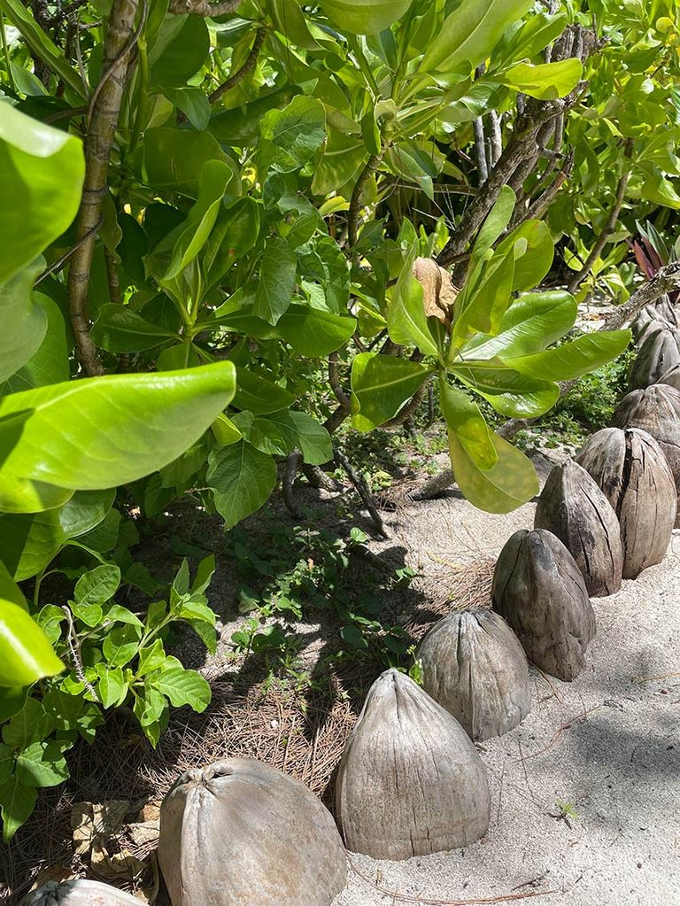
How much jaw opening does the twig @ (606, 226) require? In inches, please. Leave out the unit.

0.7

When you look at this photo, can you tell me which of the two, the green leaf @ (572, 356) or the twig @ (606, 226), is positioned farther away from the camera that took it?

twig

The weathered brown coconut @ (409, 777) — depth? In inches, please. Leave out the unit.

58.6

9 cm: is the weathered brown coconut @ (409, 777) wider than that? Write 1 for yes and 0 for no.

1

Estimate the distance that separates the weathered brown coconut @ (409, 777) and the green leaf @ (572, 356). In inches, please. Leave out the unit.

21.5

